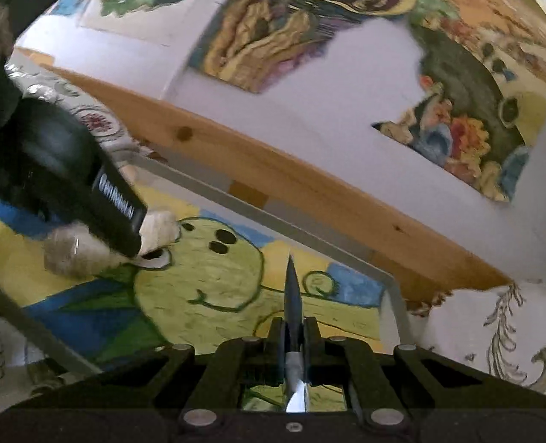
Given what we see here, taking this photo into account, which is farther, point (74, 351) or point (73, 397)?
point (74, 351)

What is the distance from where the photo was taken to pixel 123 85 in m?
0.464

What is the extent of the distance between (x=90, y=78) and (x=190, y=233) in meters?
0.329

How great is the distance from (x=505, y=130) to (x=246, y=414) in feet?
1.666

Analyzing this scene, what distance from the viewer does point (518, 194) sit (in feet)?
1.248

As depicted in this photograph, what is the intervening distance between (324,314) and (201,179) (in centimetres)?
22.1

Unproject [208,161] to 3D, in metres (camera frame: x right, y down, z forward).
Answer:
(-0.080, -0.075, 0.388)

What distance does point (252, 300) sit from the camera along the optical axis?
264 millimetres

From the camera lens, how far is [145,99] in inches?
15.48

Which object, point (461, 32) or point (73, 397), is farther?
point (461, 32)

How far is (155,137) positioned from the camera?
393mm

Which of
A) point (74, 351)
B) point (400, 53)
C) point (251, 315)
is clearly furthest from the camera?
point (400, 53)

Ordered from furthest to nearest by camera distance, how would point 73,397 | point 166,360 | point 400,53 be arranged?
point 400,53, point 166,360, point 73,397

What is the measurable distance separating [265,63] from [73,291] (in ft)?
1.264

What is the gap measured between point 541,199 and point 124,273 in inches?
22.11

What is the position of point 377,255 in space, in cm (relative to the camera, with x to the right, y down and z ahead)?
(12.3, 3.9, 36.2)

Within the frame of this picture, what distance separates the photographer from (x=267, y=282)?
29.7cm

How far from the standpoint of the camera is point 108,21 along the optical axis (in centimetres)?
45.7

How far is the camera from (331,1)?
15.57 inches

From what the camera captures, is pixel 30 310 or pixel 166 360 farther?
pixel 30 310

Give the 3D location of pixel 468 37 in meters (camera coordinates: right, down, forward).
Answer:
(0.290, -0.293, 0.362)

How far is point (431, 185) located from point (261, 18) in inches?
13.89

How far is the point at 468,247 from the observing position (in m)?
0.404
